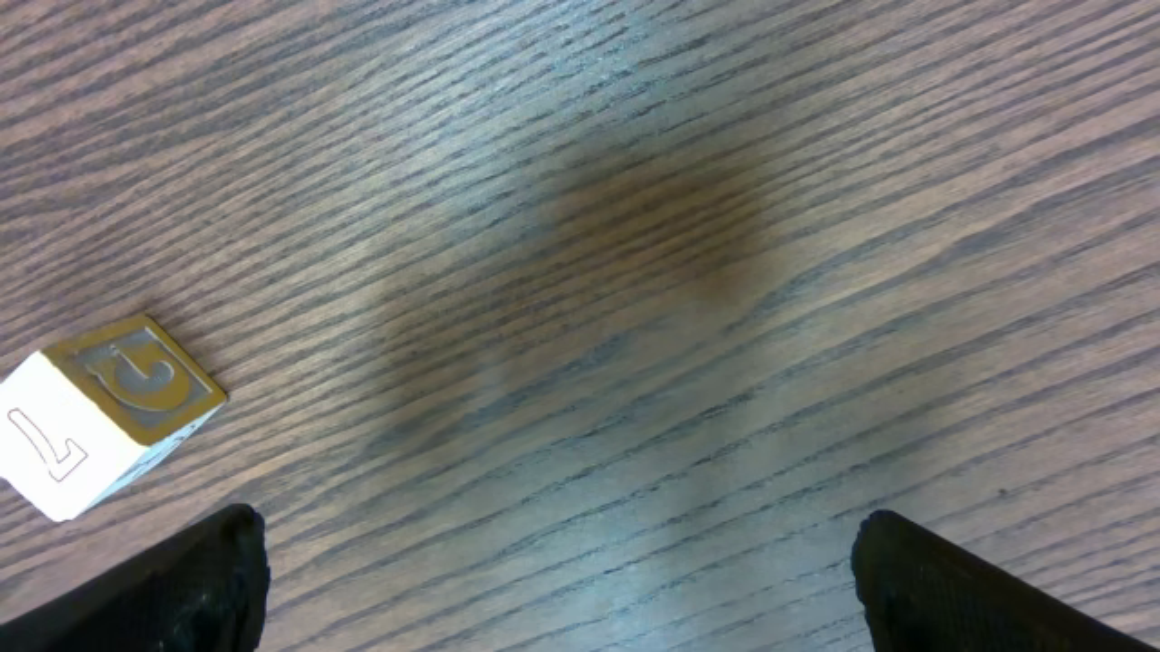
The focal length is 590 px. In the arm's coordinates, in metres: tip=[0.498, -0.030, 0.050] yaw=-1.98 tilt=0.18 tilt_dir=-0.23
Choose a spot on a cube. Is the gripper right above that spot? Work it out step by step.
Cube: pixel (106, 399)
Where the gripper would land: (582, 409)
Offset right in the picture ≈ -0.100 m
Offset up in the picture ≈ 0.011 m
Picture right, in the arm's axes = (cos(yaw), sin(yaw)) = (cos(-1.98), sin(-1.98)) = (-0.398, -0.917)
Picture up, in the arm's axes = (-sin(yaw), cos(yaw)) = (0.917, -0.398)
Move = offset right · picture right + offset up · picture up = -0.100 · (-0.398, -0.917) + 0.011 · (0.917, -0.398) = (0.050, 0.087) m
New position = tip + move = (0.498, -0.030) + (0.050, 0.087) = (0.548, 0.057) m
Length of the move = √(0.050² + 0.087²) = 0.100 m
Lined up (within 0.02 m)? 0.100 ≥ 0.02, so no
